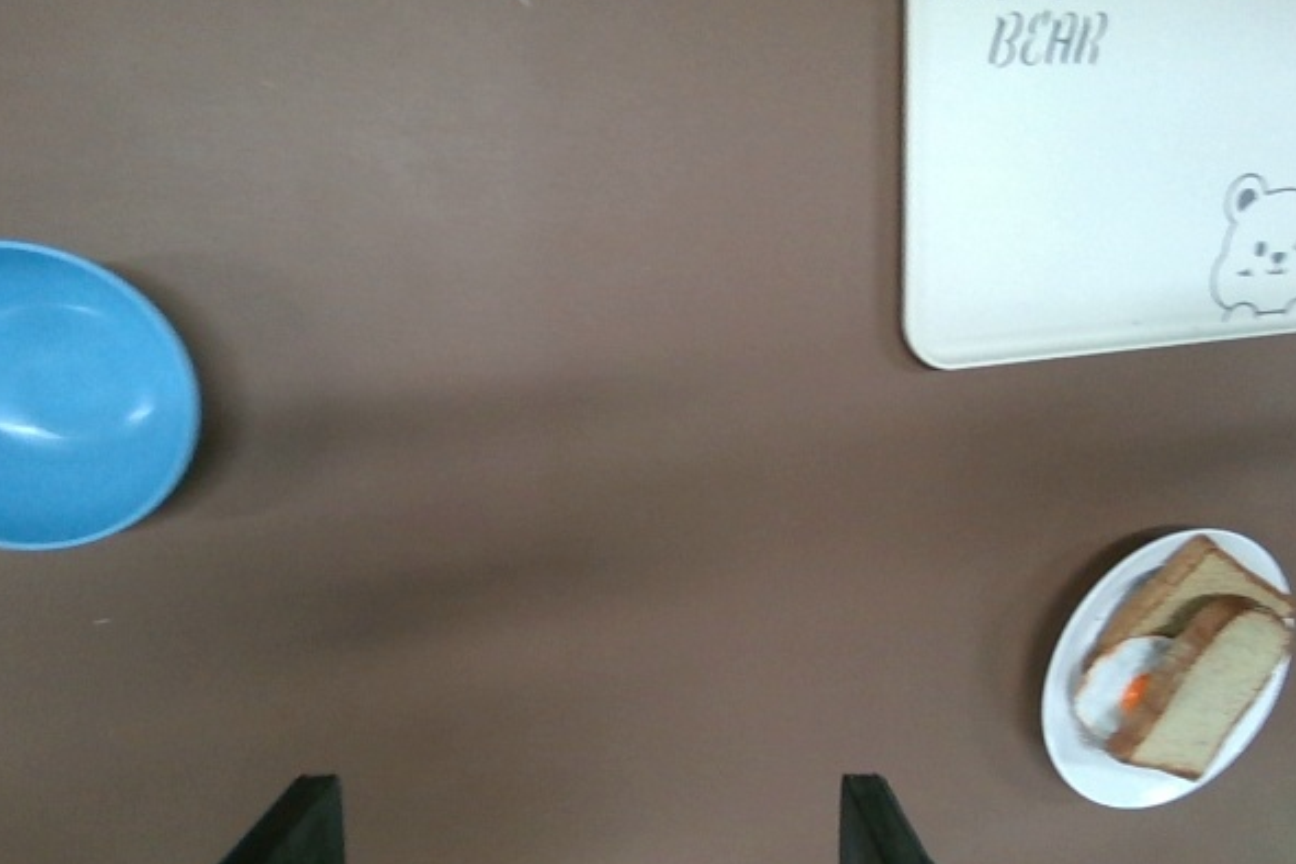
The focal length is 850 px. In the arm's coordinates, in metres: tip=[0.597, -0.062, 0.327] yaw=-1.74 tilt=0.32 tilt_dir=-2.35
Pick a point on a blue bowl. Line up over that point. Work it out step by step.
Blue bowl: at (66, 384)
Going straight down, the gripper lands at: (473, 433)
Gap right in the image ≈ -0.193 m
Gap up in the image ≈ 0.042 m
Image right, in the arm's axes = (cos(yaw), sin(yaw)) = (cos(-1.74), sin(-1.74)) = (-0.168, -0.986)
Image up, in the arm's axes = (-sin(yaw), cos(yaw)) = (0.986, -0.168)
Move = gap right × image right + gap up × image up = -0.193 × (-0.168, -0.986) + 0.042 × (0.986, -0.168) = (0.074, 0.183) m
Target = tip + move = (0.597, -0.062) + (0.074, 0.183) = (0.671, 0.121) m
Distance to move = √(0.074² + 0.183²) = 0.197 m
Lined up already (within 0.02 m)? 0.197 ≥ 0.02, so no
